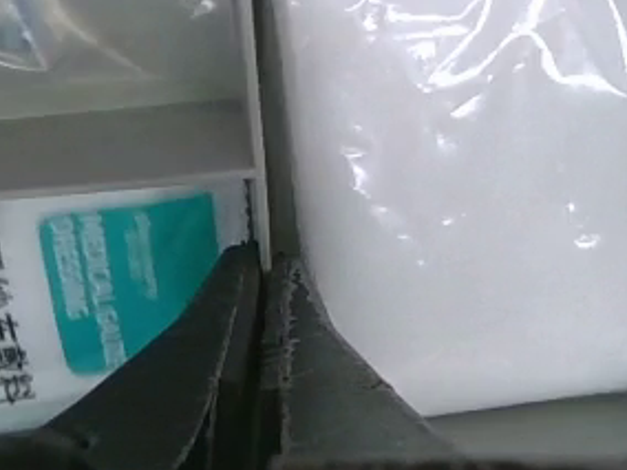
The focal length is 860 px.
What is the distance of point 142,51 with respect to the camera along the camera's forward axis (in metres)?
0.145

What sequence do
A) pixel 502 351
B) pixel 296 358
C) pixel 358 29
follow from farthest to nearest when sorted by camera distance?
1. pixel 502 351
2. pixel 358 29
3. pixel 296 358

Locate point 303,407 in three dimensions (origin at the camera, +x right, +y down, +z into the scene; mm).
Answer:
(-1, 16, 84)

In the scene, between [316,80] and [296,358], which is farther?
[316,80]

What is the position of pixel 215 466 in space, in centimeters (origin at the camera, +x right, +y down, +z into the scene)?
(-0.8, 1.9, 7.4)

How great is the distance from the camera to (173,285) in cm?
15.6

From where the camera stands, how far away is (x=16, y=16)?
0.461 ft

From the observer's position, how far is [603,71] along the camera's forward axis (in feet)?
0.430

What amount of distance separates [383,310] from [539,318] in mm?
27

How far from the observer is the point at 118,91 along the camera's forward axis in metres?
0.148

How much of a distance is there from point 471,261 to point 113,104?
0.067m

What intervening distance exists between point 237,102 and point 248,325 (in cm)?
5.1

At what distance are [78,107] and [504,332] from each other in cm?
8.3

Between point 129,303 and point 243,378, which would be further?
point 129,303

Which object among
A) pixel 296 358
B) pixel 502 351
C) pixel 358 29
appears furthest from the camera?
pixel 502 351

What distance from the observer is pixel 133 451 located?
0.236ft

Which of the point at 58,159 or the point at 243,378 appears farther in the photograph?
the point at 58,159

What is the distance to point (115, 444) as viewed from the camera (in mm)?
74

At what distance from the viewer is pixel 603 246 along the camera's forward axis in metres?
0.144

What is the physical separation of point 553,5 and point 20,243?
9.7 centimetres

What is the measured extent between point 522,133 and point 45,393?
10.3 cm

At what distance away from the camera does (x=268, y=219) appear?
0.147 meters

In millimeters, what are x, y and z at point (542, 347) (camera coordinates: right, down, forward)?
(40, 19, 152)
